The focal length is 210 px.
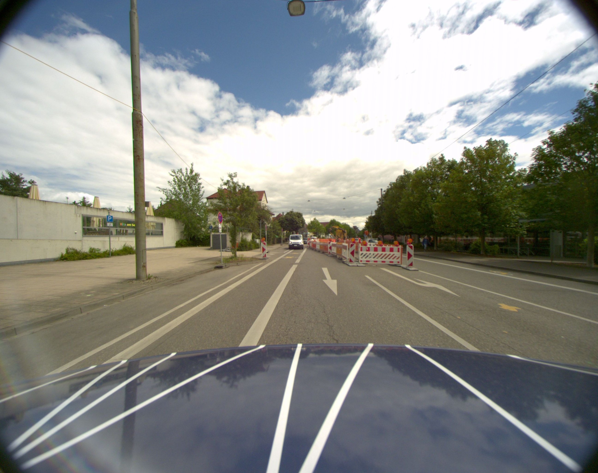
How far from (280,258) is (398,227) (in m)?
18.6

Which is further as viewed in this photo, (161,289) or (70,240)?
(70,240)

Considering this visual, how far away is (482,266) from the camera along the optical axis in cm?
1195

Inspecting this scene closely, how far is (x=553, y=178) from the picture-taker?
10.4 meters

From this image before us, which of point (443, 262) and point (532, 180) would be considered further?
point (443, 262)

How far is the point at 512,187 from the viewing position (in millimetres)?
15319

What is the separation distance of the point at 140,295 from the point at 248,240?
18366 mm

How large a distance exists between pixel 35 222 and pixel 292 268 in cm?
1444

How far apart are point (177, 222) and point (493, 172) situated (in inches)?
1236

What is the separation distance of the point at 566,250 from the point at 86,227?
37.1m

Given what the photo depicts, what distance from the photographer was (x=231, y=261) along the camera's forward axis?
13.2 metres

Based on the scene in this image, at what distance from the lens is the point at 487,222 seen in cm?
1538

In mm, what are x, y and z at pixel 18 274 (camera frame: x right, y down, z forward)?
(-11153, 1393, 8309)

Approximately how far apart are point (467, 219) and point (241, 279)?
701 inches

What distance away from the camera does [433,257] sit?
17058 mm

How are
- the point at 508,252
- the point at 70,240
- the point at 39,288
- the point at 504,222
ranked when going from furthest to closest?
1. the point at 508,252
2. the point at 504,222
3. the point at 70,240
4. the point at 39,288

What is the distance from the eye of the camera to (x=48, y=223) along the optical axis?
12228mm

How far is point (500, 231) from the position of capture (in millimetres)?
14472

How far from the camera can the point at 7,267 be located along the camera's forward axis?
9.36m

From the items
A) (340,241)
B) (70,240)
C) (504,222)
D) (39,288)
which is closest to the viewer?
(39,288)

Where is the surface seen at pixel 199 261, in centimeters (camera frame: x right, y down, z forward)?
(-639, 145, 1334)

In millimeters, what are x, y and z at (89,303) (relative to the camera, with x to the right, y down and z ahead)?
(-5297, 1611, 5277)
